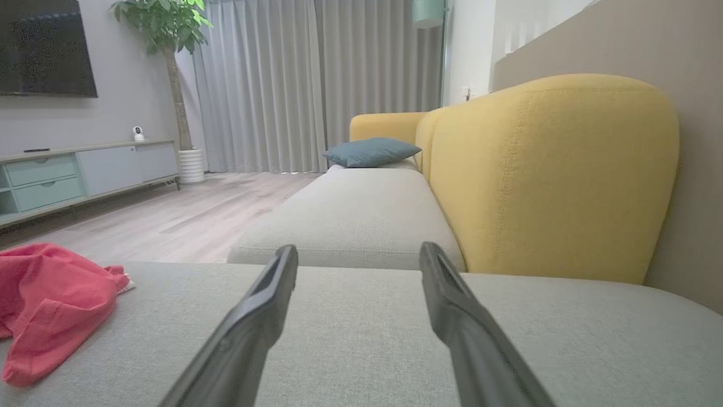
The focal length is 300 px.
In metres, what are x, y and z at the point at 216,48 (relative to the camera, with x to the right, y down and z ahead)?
(-1.759, -1.879, 3.774)

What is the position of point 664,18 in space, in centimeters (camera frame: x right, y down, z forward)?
(57.3, -35.1, 58.0)

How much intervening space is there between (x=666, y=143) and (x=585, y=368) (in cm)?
44.2

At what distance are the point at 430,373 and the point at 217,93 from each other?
4.377 m

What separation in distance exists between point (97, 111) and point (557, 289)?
11.212ft

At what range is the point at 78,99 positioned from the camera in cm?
236.8

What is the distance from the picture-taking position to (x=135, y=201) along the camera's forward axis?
104.06 inches

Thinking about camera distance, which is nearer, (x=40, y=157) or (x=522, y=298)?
(x=522, y=298)

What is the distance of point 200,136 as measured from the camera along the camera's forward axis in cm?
395.1

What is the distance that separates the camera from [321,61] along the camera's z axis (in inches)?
144.97

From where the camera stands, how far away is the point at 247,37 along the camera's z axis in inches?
146.00

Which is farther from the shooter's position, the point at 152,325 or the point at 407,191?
the point at 407,191

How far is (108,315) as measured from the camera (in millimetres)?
354

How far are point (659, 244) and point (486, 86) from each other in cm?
145.6

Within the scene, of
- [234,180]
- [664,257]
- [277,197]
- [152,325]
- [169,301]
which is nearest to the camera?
[152,325]

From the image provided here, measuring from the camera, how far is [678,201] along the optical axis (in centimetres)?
51.6

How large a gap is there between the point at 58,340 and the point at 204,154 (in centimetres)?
427.4

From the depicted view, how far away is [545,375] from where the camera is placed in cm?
25.9

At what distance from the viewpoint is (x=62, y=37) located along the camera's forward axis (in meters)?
2.185

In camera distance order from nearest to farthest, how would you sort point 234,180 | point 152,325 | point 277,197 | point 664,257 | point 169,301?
1. point 152,325
2. point 169,301
3. point 664,257
4. point 277,197
5. point 234,180

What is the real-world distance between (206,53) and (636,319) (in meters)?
4.560

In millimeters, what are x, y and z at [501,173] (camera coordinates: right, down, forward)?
(252, -54, 560)

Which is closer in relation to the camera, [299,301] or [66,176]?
[299,301]
